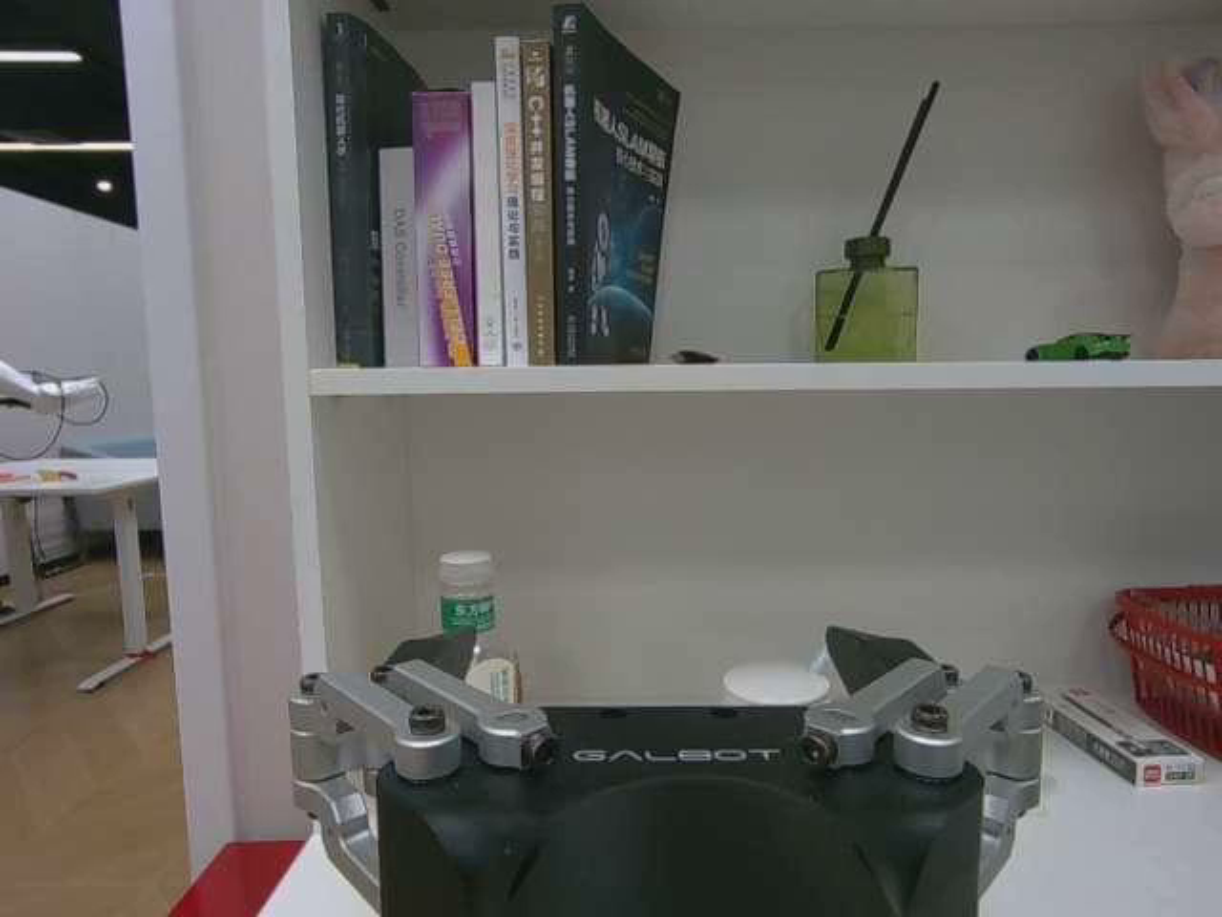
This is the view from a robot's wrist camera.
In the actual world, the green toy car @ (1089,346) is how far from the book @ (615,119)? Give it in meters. About 0.418 meters.
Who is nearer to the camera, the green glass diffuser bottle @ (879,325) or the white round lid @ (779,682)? The white round lid.
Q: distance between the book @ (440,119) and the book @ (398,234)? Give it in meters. About 0.090 meters.
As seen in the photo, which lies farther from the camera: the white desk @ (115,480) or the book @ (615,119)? The white desk.
